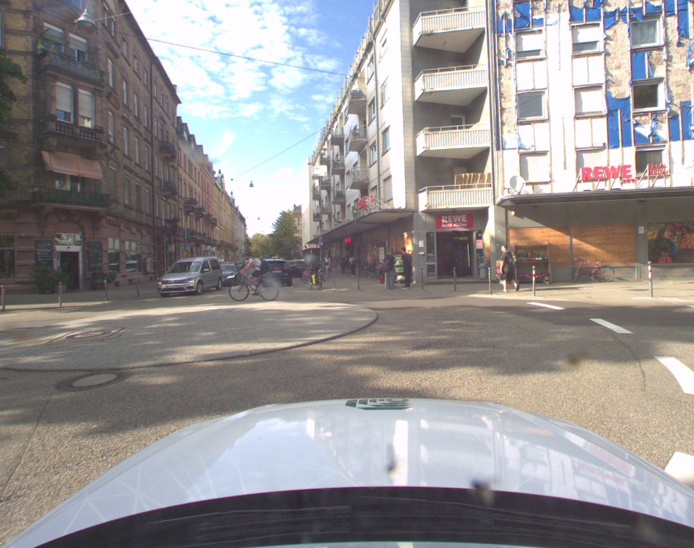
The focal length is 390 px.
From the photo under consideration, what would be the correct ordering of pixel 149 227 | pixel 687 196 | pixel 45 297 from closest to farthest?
pixel 687 196, pixel 45 297, pixel 149 227

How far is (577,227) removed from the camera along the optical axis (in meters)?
16.1

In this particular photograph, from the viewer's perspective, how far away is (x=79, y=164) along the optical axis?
21577mm

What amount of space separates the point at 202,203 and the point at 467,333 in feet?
189

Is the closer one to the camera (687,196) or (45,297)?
(687,196)

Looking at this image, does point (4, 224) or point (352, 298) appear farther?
point (4, 224)

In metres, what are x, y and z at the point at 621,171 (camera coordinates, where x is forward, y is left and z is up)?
(13.93, -10.54, 3.87)

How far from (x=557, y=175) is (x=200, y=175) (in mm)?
50817

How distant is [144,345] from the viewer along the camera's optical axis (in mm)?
6825

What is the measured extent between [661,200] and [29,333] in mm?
21444

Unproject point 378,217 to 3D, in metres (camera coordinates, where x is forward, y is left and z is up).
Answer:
(20.56, -1.77, 3.04)

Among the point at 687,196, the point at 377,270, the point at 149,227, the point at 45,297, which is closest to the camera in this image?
the point at 687,196

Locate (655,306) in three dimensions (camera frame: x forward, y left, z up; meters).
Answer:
(9.34, -7.84, -0.81)

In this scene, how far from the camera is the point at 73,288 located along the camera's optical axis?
23.2 metres

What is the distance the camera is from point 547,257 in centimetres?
1628

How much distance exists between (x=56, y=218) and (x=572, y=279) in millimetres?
25769

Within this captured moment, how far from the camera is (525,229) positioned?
16.6 meters

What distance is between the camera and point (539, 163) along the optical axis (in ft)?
54.3

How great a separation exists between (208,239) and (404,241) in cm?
4568

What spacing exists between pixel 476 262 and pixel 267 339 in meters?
13.9

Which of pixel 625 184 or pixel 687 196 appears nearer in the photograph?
pixel 687 196

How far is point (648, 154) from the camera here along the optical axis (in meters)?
15.6

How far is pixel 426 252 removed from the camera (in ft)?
61.7
